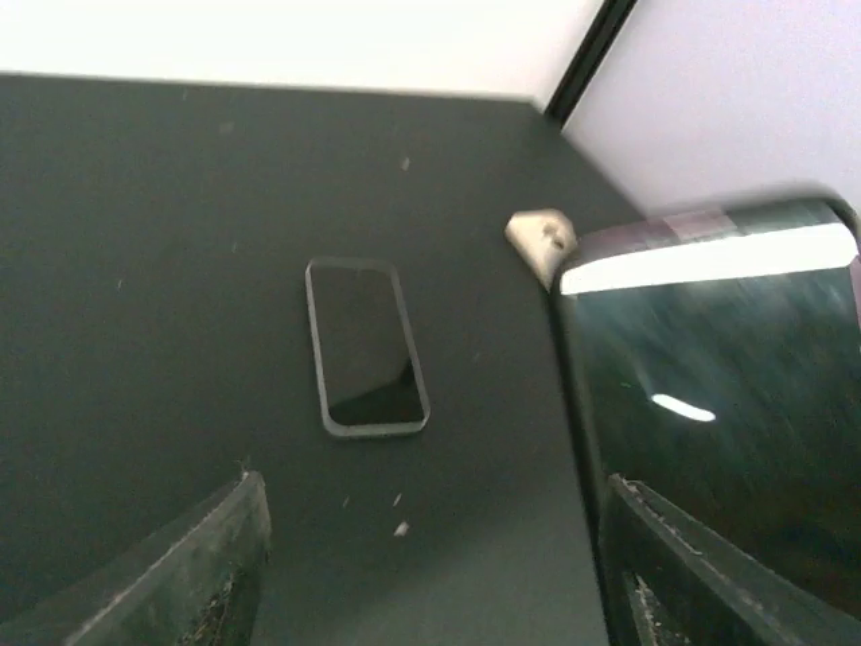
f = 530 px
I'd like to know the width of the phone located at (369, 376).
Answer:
Looks like 7.5 centimetres.
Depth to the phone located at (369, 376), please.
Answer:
About 36.4 centimetres from the camera.
